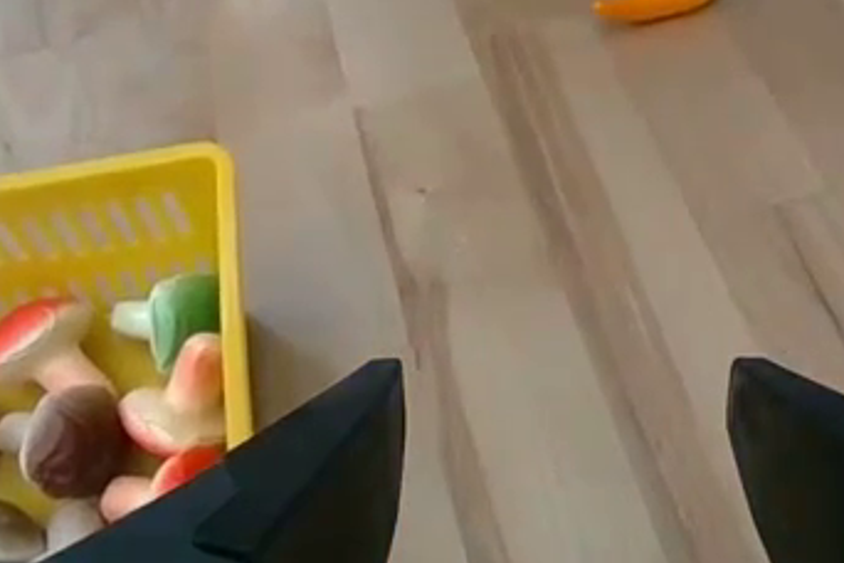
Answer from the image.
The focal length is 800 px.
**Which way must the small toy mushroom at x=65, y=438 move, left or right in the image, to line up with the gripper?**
right

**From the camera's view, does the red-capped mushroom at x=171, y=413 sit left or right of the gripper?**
left

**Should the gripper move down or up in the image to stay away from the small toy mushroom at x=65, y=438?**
up

